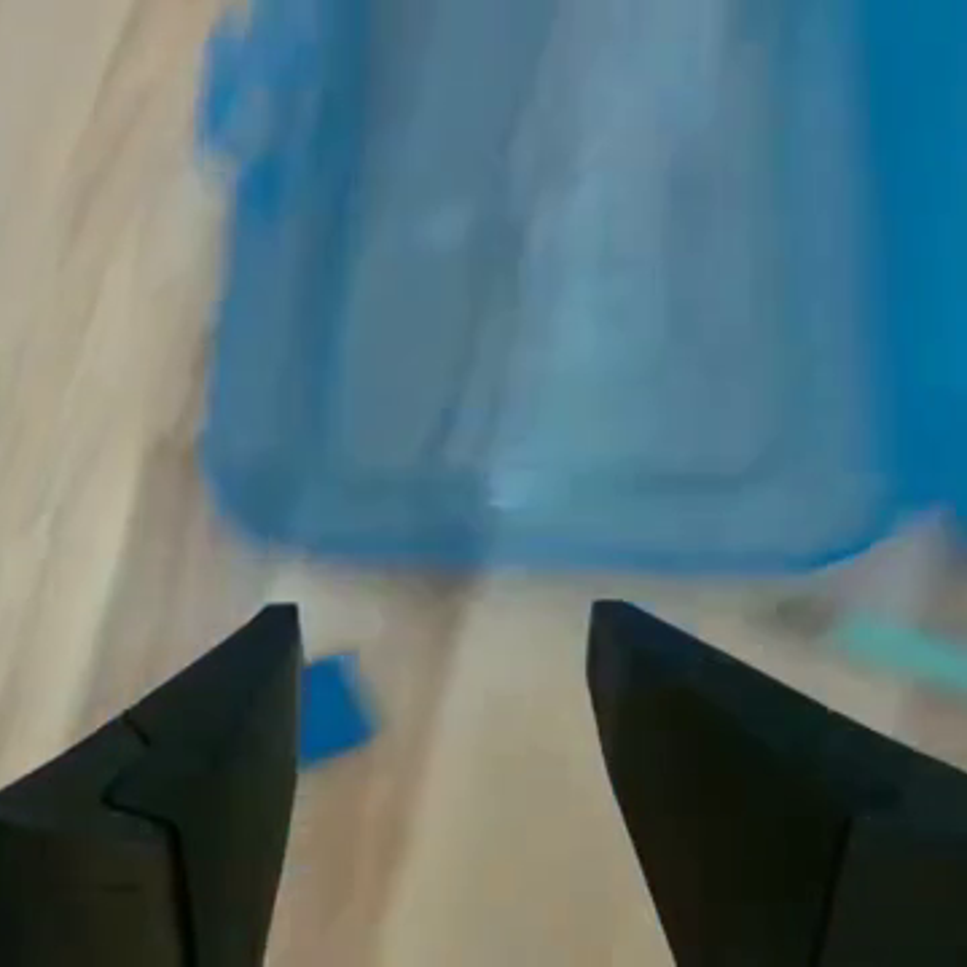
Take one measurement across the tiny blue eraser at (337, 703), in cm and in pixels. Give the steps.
Physical size: about 2.1 cm
Edge pixels: (337, 656), (337, 756)
Size in pixels = 756 - 656 = 100 px
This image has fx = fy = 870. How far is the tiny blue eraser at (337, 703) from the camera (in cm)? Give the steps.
Distance = focal length * physical size / size in pixels = 870 * 2.1 / 100 = 18.3 cm
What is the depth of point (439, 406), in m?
0.20
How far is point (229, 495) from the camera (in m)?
0.20
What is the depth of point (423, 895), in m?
0.18
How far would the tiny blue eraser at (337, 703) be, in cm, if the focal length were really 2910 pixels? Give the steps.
Distance = focal length * physical size / size in pixels = 2910 * 2.1 / 100 = 61.1 cm
